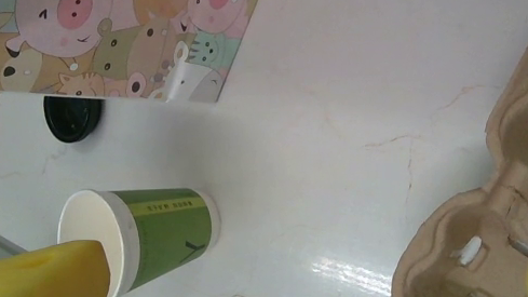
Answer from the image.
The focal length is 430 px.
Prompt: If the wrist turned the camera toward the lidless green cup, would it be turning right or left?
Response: left

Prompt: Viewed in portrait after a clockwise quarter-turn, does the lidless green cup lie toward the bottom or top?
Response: top

